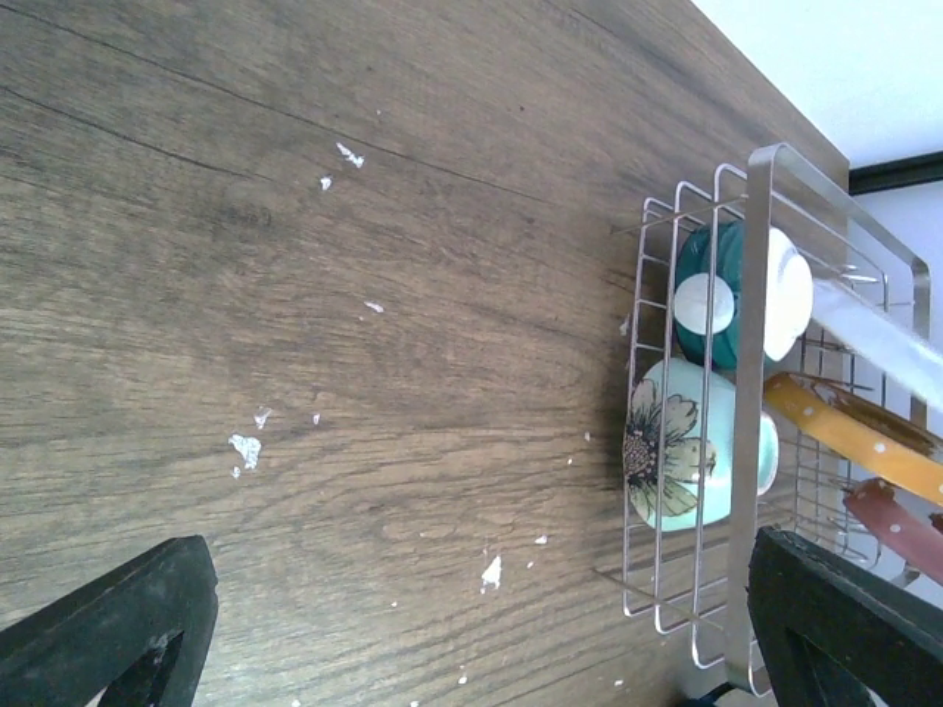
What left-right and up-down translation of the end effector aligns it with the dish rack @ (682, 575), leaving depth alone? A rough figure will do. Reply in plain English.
The gripper is lined up with the dish rack @ (682, 575) once it moves 17 cm to the right and 29 cm down.

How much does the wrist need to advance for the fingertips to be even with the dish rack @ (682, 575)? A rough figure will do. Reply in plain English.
Measured along the approach axis, the fingertips are short of the dish rack @ (682, 575) by 28 cm.

